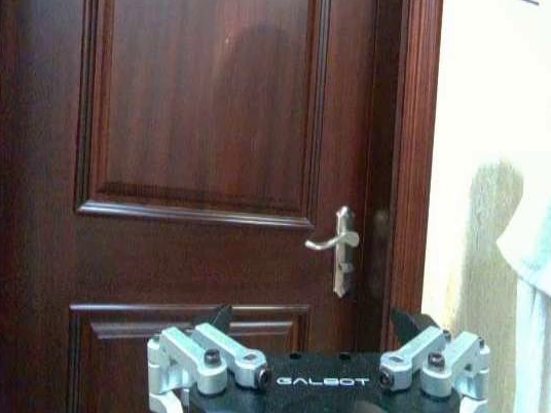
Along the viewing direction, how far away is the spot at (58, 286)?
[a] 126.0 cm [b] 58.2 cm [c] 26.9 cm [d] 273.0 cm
[b]
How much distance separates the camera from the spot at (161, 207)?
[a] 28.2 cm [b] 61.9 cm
[b]
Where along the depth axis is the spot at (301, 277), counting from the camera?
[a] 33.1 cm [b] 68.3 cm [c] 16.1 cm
[b]
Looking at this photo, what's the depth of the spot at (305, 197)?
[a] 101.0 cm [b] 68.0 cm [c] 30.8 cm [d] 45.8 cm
[b]
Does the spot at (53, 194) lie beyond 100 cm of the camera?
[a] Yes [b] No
[b]
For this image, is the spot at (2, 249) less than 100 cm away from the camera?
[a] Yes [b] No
[a]
